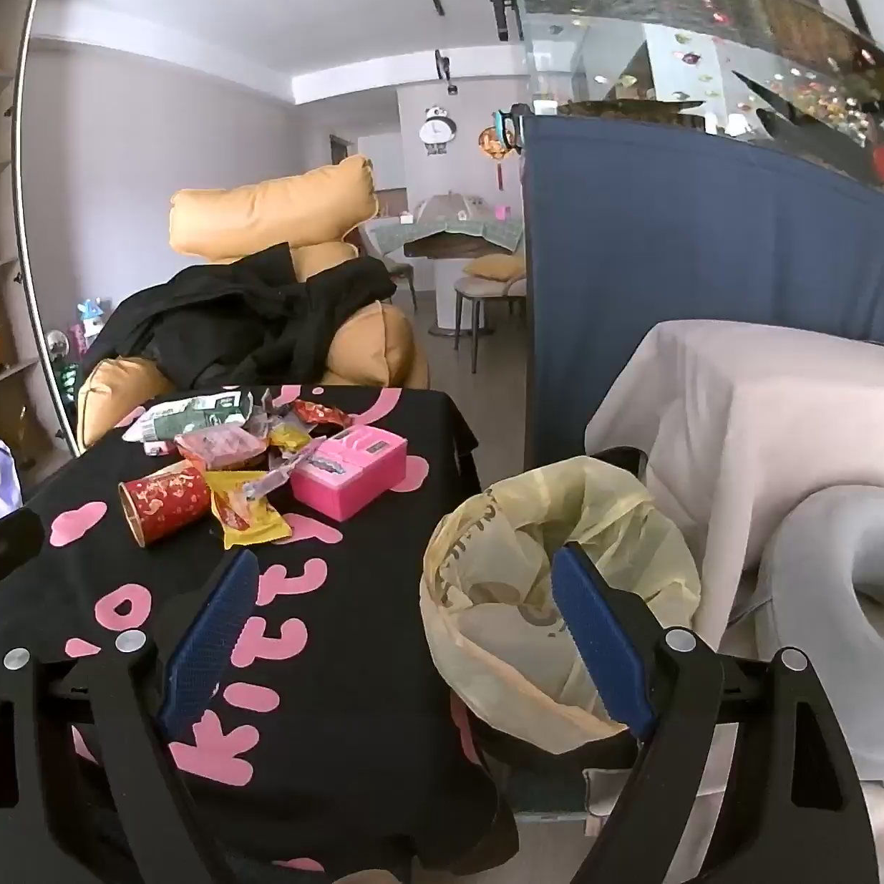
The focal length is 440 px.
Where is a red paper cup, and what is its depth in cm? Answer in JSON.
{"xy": [167, 499], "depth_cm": 37.6}
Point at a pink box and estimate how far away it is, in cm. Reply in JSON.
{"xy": [350, 472], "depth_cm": 42.1}
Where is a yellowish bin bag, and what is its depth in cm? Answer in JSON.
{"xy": [509, 631], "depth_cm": 26.0}
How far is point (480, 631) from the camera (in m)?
0.259
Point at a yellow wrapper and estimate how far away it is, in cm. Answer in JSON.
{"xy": [246, 515], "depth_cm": 41.5}
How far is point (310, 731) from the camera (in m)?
0.227
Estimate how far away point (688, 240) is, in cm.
44.8
